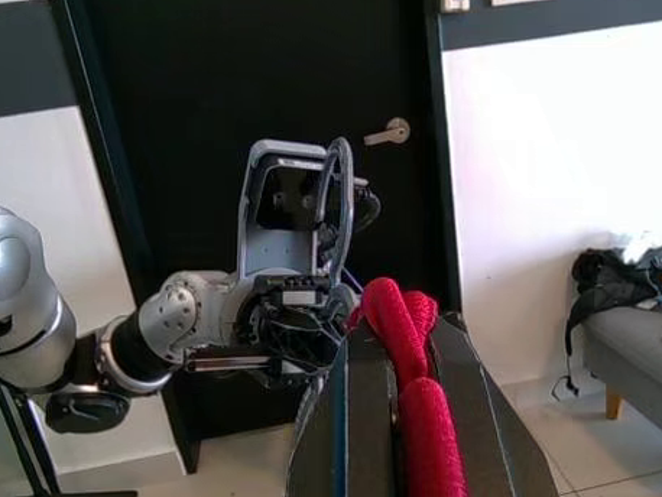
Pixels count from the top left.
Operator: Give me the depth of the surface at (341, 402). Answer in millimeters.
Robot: 76 mm
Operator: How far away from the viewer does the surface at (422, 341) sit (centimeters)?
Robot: 8.6 cm
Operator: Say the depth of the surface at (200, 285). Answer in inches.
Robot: 15.3 in
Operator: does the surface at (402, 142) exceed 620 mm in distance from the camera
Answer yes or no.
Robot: Yes
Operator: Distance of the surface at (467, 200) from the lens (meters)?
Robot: 1.501 m
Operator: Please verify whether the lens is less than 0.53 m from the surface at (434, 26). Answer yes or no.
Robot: No
